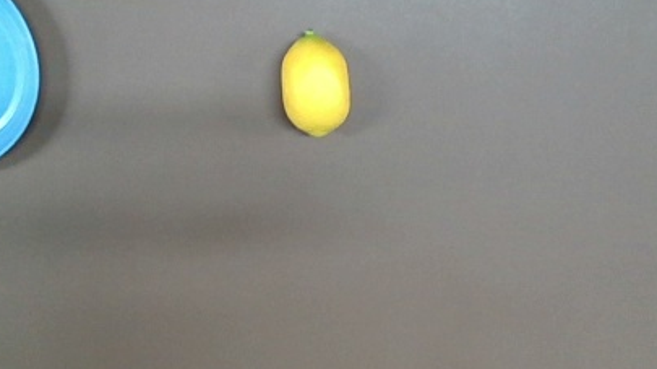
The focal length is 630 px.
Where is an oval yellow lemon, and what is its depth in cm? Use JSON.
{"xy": [315, 78], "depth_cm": 52.7}
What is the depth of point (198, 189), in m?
0.61
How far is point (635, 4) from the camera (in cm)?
58.0
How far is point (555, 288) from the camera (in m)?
0.65
